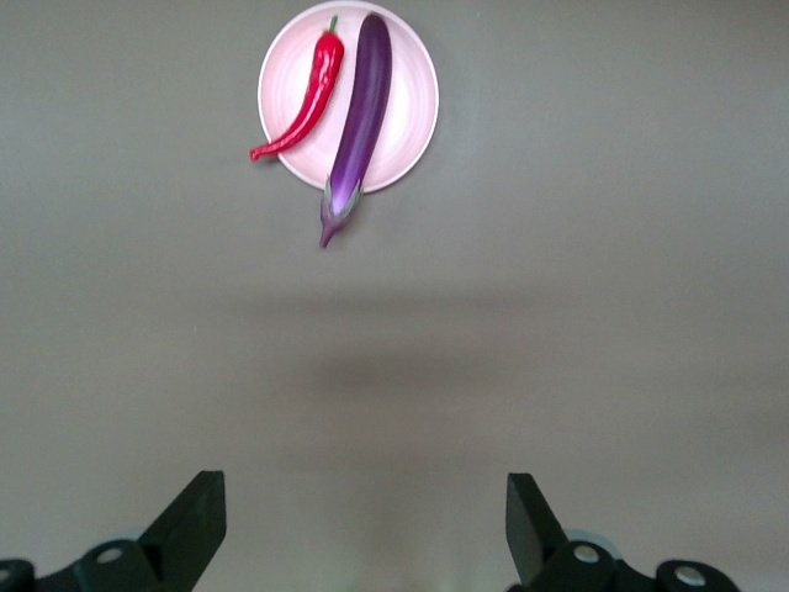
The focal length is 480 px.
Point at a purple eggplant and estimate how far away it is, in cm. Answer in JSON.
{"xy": [374, 49], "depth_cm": 48.9}
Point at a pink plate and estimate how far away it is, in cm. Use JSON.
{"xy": [412, 111], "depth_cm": 53.9}
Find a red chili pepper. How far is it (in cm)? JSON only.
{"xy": [329, 49], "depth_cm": 50.7}
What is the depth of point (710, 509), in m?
0.653
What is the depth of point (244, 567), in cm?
67.3
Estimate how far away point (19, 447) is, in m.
0.634
